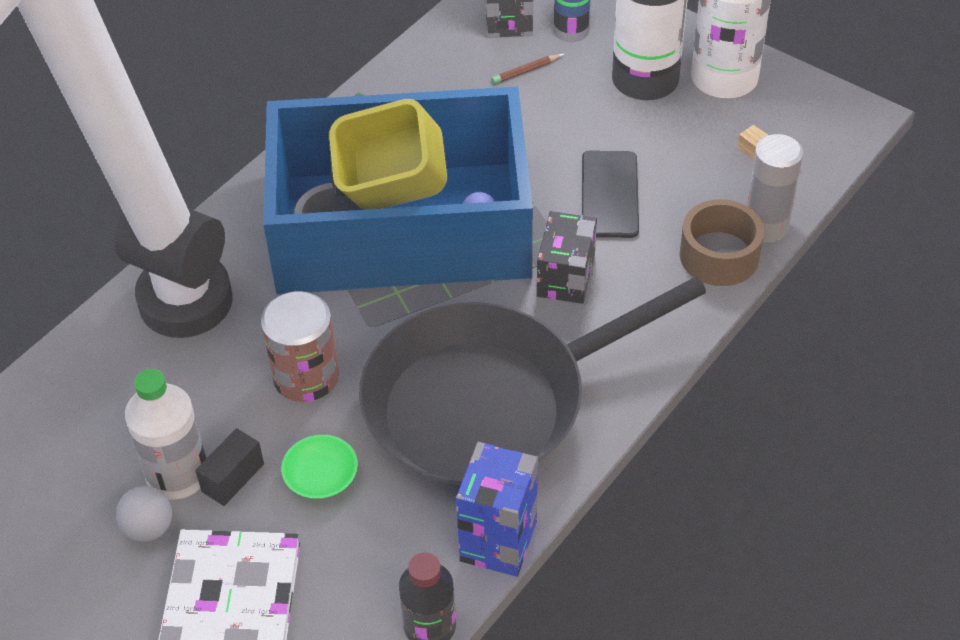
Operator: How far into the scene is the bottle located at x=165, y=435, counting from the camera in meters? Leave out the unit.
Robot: 1.58
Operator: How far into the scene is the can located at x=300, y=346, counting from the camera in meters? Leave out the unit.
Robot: 1.66
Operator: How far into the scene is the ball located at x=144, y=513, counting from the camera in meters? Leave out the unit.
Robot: 1.59
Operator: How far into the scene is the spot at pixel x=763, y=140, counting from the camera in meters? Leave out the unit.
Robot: 1.80
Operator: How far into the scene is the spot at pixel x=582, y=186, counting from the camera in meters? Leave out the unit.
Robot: 1.93
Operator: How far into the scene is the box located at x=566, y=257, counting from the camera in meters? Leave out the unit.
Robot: 1.78
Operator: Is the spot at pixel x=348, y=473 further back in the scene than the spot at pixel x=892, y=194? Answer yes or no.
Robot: no
